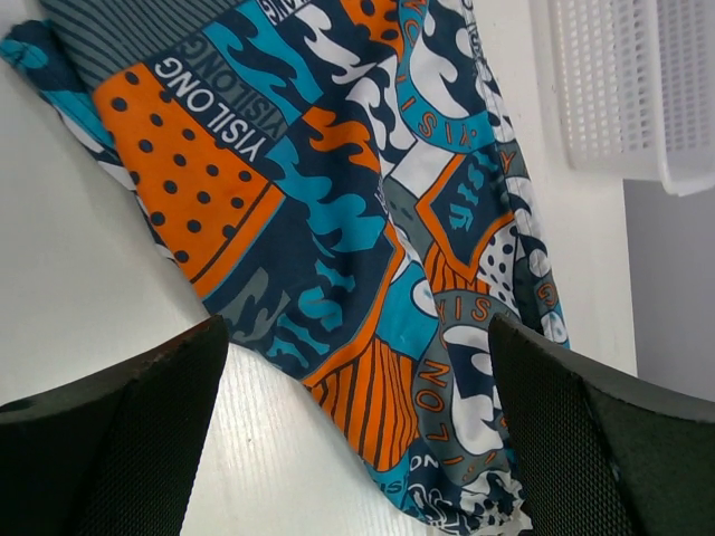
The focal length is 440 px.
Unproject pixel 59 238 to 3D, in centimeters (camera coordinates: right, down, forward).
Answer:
(-14.5, -1.4, 20.9)

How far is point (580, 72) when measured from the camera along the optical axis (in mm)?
480

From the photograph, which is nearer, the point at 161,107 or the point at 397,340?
the point at 161,107

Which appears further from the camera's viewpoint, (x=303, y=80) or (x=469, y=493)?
(x=469, y=493)

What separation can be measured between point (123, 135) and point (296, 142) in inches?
3.76

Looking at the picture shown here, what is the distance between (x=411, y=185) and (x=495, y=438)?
0.202 m

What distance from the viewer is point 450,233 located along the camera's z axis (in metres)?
0.360

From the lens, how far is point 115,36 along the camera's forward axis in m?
0.203

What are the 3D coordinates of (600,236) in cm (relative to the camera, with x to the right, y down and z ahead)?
(31.8, -4.2, 57.1)

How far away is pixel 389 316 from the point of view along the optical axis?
27.8cm

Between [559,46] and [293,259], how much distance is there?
0.441m

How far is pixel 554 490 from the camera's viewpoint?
3.85 inches

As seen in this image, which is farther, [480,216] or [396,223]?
[480,216]

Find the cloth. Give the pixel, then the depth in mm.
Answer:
[336,190], 260 mm

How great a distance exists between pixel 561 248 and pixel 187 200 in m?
0.434

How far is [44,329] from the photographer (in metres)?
0.206

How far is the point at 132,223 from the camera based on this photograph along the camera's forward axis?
0.229 m

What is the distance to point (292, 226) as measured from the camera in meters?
0.244
